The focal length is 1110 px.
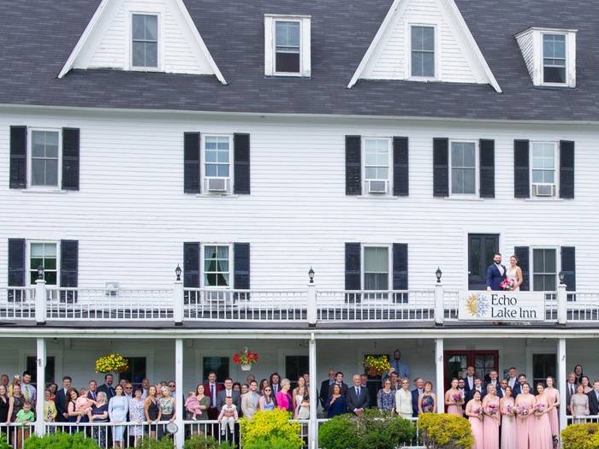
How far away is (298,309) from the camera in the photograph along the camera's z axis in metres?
28.1

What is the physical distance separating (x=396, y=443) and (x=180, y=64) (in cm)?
1176

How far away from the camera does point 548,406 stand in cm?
2480

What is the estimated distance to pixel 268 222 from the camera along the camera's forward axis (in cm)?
2888

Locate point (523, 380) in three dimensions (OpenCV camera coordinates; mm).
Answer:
(4946, 3443, 24694)

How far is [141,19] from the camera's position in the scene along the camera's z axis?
29.0 metres

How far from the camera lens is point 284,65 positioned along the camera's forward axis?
30084mm

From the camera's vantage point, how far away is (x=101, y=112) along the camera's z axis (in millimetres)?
28101

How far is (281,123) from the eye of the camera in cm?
2902

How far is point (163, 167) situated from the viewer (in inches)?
1121

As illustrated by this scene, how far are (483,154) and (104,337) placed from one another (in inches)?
444

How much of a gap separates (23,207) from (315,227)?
749 cm

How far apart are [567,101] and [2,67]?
49.6 ft

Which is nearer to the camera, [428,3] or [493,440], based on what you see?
[493,440]

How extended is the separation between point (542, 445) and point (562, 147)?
8.90 m

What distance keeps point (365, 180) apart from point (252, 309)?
192 inches

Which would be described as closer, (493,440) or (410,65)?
(493,440)

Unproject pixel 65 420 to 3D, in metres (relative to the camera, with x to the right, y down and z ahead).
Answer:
(-5.16, 4.32, 24.39)

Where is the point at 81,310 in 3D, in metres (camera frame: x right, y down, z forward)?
(-5.00, 1.99, 25.41)

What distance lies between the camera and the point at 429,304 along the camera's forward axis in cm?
2858
